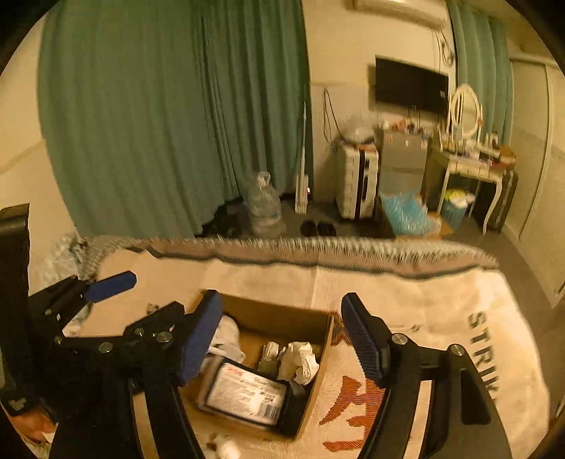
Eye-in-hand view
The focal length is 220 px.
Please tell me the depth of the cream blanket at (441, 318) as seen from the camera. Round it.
33 centimeters.
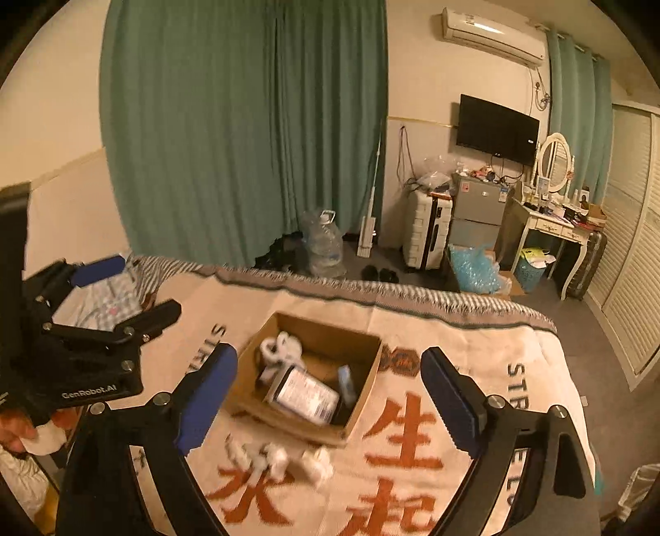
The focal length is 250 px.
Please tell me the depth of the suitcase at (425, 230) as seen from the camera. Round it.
170 centimeters.
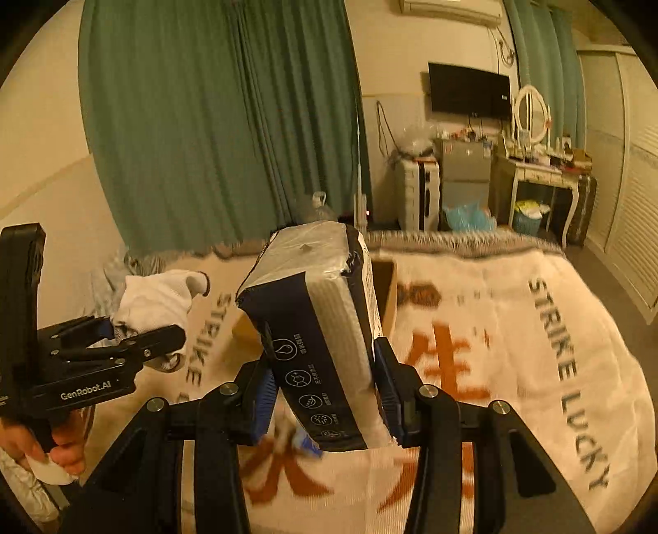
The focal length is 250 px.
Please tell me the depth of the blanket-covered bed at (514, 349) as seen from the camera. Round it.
34 centimeters.
